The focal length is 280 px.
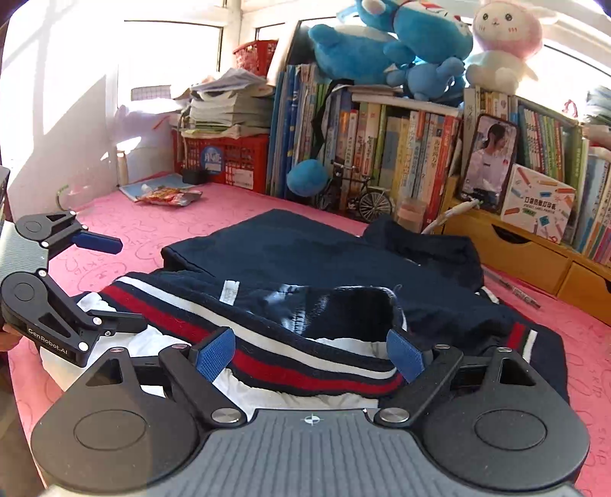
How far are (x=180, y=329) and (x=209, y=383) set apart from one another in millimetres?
155

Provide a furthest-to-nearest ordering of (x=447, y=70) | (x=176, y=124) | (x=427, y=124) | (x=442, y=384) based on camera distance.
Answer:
1. (x=176, y=124)
2. (x=427, y=124)
3. (x=447, y=70)
4. (x=442, y=384)

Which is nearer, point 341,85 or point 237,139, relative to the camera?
point 341,85

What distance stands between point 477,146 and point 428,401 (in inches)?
19.11

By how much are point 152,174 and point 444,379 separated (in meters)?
0.864

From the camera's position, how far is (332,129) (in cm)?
51.1

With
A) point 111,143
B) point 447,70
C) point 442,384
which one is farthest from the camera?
point 111,143

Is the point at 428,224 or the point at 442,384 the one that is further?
the point at 428,224

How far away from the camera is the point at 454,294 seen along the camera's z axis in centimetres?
29.2

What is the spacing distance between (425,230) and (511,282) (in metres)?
0.175

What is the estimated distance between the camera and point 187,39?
0.615 meters

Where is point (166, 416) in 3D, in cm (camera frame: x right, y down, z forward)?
(-3.2, 3.4, 5.1)

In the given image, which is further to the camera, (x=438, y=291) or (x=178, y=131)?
(x=178, y=131)

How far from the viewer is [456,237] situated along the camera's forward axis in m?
0.374

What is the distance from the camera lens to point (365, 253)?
14.18 inches

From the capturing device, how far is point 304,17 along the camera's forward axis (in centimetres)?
59.1

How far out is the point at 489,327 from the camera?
0.241 meters

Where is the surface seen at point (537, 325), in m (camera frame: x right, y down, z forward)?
(0.274, 0.075, 0.264)

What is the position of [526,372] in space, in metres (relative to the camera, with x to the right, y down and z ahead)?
(0.064, 0.032, 0.064)

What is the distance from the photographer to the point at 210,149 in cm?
65.5

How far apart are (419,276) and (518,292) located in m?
0.196

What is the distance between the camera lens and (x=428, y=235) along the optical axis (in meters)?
0.423

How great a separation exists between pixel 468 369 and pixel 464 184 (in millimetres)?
446
